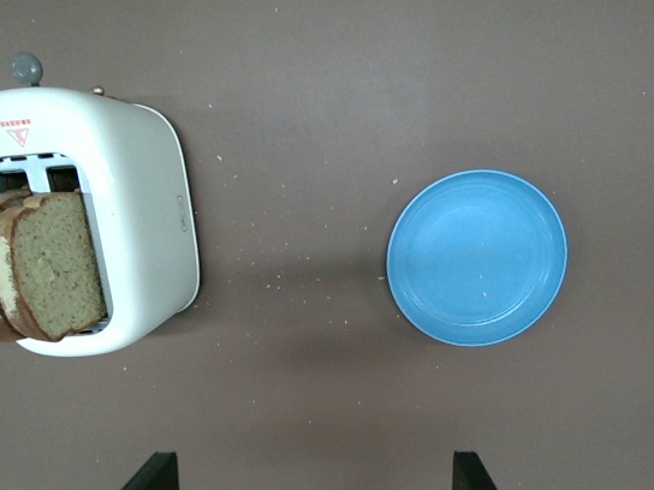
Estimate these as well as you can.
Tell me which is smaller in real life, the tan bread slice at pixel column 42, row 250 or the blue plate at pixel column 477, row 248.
the tan bread slice

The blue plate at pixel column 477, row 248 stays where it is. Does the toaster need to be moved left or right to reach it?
right

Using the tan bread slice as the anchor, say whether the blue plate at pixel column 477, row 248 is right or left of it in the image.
right

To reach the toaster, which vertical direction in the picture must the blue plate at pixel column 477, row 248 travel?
up

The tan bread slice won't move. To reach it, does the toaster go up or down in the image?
down

